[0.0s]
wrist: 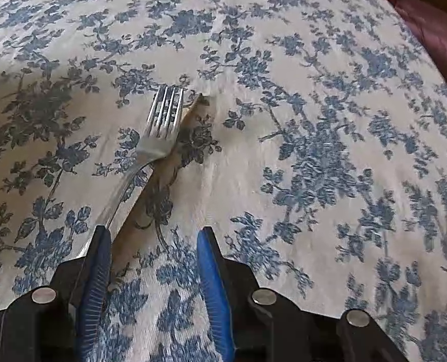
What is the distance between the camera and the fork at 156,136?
Roughly 221mm
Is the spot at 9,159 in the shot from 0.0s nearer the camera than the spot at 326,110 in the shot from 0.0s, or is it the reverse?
The spot at 9,159 in the shot from 0.0s
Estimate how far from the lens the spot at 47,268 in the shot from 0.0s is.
Roughly 157mm
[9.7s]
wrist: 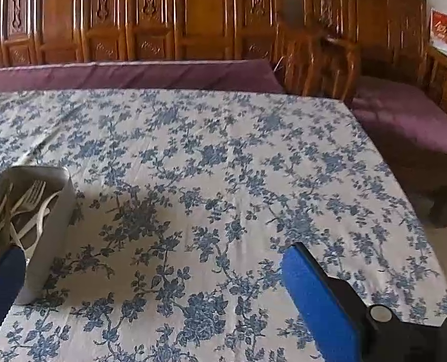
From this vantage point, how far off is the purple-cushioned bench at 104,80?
Roughly 1091mm
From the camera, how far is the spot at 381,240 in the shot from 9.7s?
Roughly 429mm
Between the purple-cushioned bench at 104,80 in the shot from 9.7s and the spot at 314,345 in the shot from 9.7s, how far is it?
Roughly 1113mm
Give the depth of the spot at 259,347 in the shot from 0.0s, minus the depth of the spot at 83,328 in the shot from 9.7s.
-221mm
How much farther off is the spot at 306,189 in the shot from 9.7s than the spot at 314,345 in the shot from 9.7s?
Roughly 204mm
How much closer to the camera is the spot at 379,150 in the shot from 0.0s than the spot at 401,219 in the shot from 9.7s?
219mm
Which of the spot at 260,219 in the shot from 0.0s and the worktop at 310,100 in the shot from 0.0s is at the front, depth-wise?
The spot at 260,219 in the shot from 0.0s
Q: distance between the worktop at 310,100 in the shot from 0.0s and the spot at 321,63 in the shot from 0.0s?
Roughly 71mm
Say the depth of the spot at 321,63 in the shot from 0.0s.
Roughly 307mm
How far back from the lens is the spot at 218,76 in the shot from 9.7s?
Roughly 1129mm
